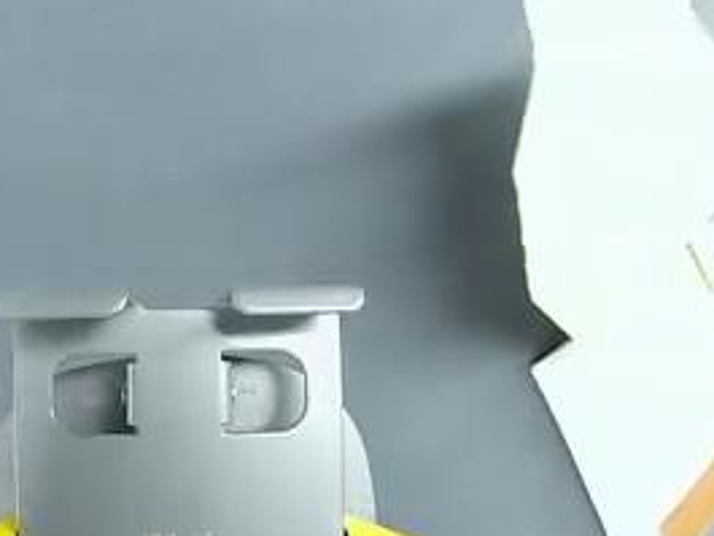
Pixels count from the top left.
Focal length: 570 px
Prompt: How far off is the grey metal phone stand at column 173, row 496 from whoever took this picture?
Response: about 8.7 cm

Prompt: In three-dimensional space, how far apart are the grey metal phone stand at column 173, row 496 and the surface at column 448, row 491?
Response: about 20.8 cm

Prompt: From the camera's point of view, which is nearer: the surface at column 90, row 359 or the surface at column 340, row 47?
Response: the surface at column 90, row 359

Prompt: Estimate depth: the surface at column 448, row 491.
Response: about 26.7 cm

Prompt: Need depth of the surface at column 327, row 257 from the camera.
Response: about 29.2 cm

Prompt: By what amount is the surface at column 44, row 265 deeper than the surface at column 241, row 346?
Response: about 15.0 cm

Prompt: What's the camera depth reading for the surface at column 604, row 17?
Response: about 23.6 cm

Prompt: Any idea how far the surface at column 340, row 47 is from the surface at column 327, row 257?
Response: about 14.9 cm

